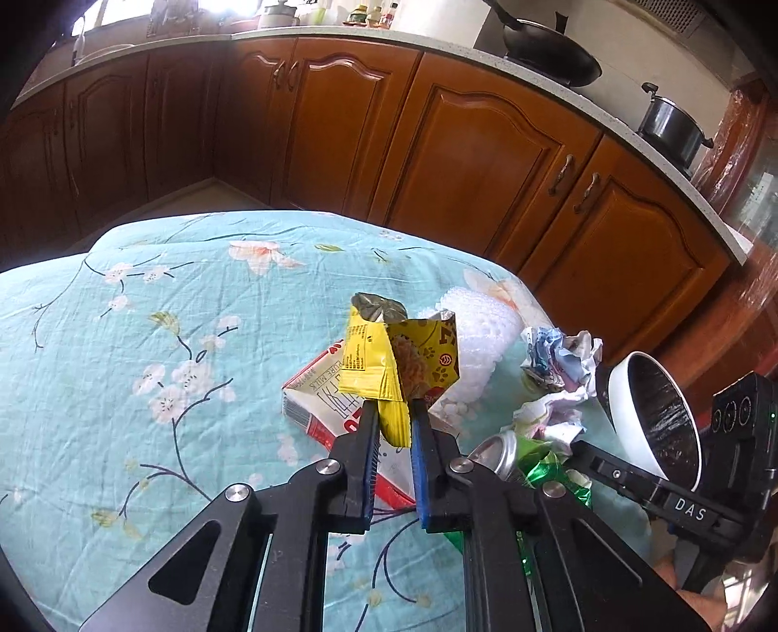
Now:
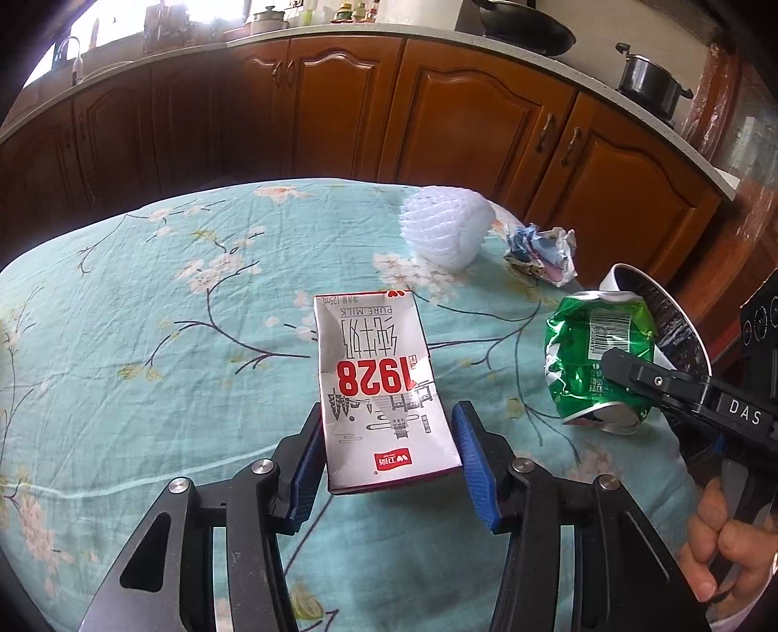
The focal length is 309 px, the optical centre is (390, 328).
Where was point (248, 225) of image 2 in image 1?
[218, 311]
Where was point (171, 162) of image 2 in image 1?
[158, 160]
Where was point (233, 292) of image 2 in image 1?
[204, 429]
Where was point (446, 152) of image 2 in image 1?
[451, 182]
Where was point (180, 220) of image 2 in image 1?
[138, 288]
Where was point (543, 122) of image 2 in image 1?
[561, 164]
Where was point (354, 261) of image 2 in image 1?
hidden
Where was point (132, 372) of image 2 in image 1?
[107, 520]
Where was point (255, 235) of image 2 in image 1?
[227, 330]
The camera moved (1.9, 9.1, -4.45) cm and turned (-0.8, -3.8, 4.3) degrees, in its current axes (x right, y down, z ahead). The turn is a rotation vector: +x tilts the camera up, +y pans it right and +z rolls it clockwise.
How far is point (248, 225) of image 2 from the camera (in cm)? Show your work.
Same point in image 1: (218, 311)
Lens distortion: too large to triangulate
Depth ≈ 25.6 cm
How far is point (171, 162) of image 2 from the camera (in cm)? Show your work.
Same point in image 1: (158, 160)
Lens distortion: too large to triangulate
Depth ≈ 86.6 cm
